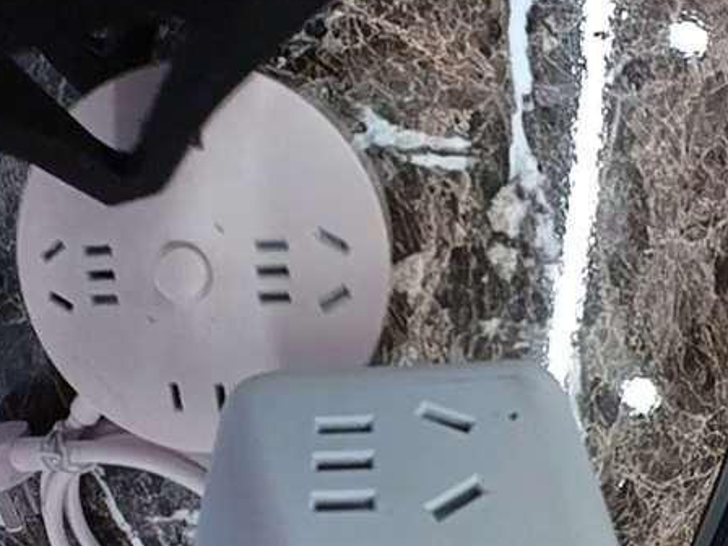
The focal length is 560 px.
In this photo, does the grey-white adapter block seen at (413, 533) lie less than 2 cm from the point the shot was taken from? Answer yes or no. no
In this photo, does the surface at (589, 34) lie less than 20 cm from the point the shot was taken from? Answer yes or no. yes
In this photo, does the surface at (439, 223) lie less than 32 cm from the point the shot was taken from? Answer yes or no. yes
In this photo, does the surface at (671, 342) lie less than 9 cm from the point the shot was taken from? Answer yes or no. no
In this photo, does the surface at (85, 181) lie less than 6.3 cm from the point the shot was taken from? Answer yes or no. no
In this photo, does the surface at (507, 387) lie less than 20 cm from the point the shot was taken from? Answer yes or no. yes
